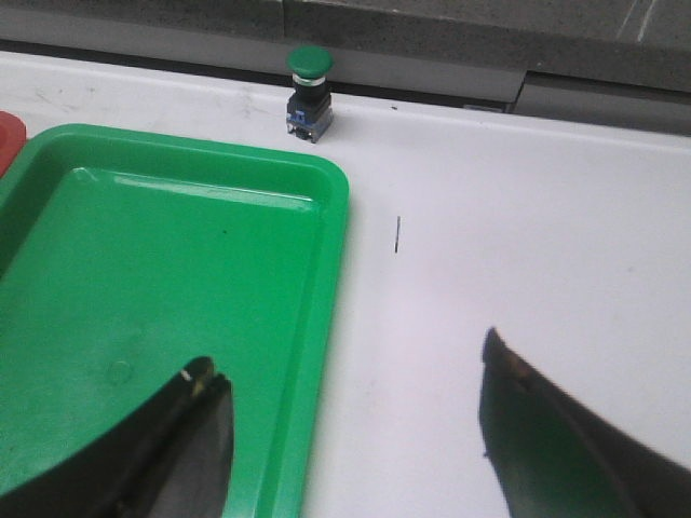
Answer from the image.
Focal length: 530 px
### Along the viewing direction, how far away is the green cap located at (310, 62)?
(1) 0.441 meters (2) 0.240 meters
1

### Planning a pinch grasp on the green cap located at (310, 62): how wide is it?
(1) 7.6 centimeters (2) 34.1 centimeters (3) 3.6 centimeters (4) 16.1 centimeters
3

